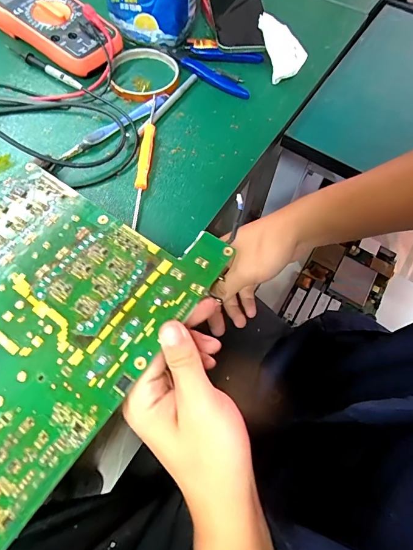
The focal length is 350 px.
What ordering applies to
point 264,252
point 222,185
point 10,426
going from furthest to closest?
point 222,185, point 264,252, point 10,426

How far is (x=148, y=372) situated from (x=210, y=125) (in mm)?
275

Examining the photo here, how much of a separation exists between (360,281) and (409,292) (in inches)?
6.63

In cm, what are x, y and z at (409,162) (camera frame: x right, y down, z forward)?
(19.2, -10.6, 31.7)

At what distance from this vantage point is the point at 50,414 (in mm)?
222

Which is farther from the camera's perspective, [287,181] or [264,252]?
[287,181]

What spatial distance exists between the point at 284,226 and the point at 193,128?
6.32 inches

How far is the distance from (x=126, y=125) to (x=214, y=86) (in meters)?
0.119

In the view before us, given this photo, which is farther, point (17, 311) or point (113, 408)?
point (17, 311)

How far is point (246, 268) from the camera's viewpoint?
31.9 cm

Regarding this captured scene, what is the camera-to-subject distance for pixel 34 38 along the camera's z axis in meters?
0.396

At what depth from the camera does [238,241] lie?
32.1 centimetres

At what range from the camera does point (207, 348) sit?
0.255 meters

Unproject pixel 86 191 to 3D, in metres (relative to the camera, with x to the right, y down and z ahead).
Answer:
(-0.117, -0.083, 0.343)

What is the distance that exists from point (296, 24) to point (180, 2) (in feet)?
0.945

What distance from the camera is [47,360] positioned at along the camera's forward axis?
234mm

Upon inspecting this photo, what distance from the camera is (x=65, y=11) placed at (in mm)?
397

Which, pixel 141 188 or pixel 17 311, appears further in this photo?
pixel 141 188

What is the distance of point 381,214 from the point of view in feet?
1.061

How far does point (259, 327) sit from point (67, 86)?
0.383 metres

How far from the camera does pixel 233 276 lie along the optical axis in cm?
32.3

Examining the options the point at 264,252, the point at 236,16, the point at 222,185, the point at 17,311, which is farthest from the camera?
the point at 236,16

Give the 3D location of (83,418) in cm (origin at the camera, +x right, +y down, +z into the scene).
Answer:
(-7.4, 8.6, 22.0)
